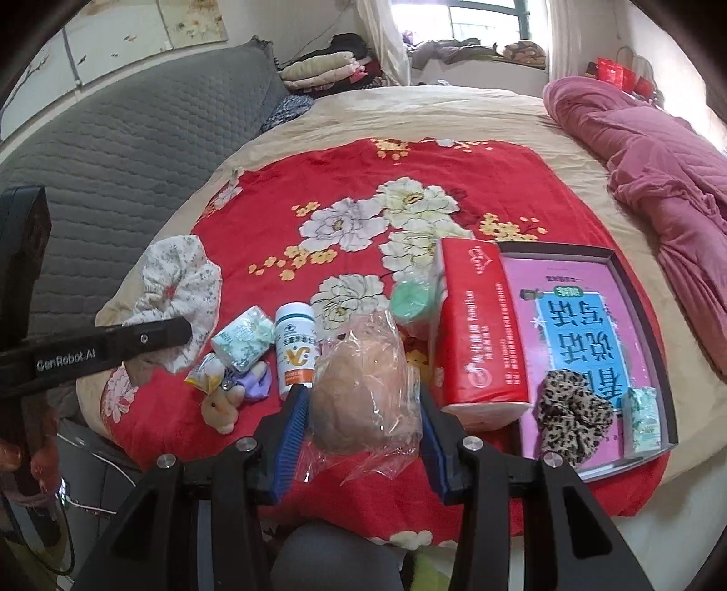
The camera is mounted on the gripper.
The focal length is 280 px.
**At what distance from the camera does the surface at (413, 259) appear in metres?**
approximately 0.372 meters

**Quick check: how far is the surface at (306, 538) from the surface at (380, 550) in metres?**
approximately 0.071 meters

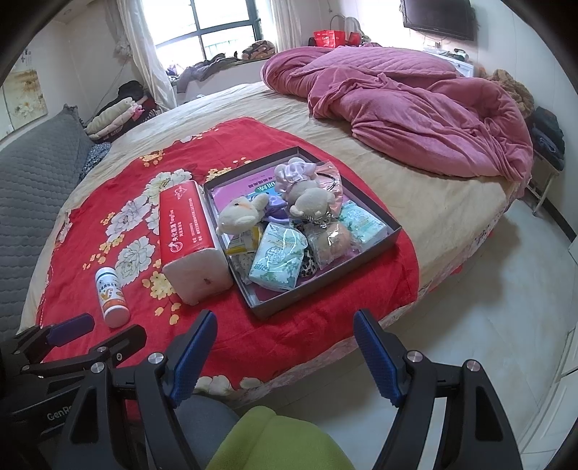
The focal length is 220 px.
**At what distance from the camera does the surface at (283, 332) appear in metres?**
approximately 0.252 meters

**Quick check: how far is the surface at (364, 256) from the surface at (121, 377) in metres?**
approximately 0.267 meters

